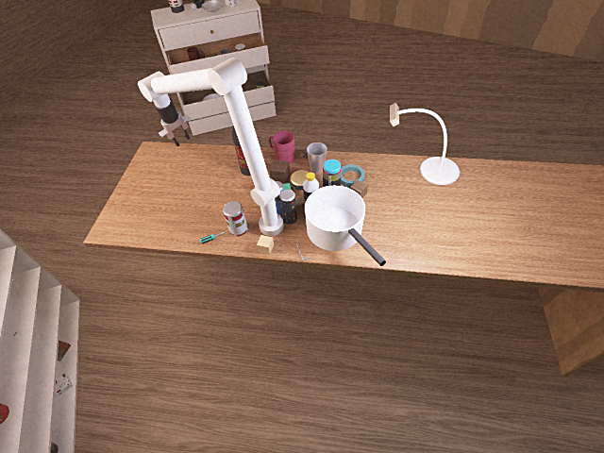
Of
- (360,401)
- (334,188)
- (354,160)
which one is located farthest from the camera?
(360,401)

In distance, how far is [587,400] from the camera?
1670mm

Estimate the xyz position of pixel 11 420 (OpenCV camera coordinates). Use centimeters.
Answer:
(-107.5, 71.8, 138.1)

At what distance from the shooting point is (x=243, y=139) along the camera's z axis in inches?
40.67

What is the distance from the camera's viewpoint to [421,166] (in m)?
1.477

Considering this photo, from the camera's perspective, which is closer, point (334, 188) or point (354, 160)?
point (334, 188)

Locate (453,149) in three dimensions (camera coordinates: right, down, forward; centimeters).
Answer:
(110.0, -55.8, 270.7)

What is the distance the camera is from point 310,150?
4.813 ft

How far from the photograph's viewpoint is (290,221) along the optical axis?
133.1 cm

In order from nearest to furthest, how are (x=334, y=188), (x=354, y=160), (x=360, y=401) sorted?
(x=334, y=188) < (x=354, y=160) < (x=360, y=401)

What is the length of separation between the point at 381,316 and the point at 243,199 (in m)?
1.007

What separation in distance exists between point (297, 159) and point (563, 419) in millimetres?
1616

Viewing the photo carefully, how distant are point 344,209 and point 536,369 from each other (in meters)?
1.264

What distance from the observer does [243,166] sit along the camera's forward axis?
1.472 metres

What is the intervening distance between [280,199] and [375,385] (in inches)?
41.59

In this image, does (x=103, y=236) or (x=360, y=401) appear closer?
(x=103, y=236)

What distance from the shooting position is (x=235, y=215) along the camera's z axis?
48.56 inches

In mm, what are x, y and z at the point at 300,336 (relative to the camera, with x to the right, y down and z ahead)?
(-7, 563, 1910)

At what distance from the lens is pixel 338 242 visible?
1226 mm

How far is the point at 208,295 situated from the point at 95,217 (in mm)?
1028

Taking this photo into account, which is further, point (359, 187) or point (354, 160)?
point (354, 160)

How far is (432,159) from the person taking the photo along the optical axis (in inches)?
58.90

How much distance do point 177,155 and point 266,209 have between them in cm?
61.8
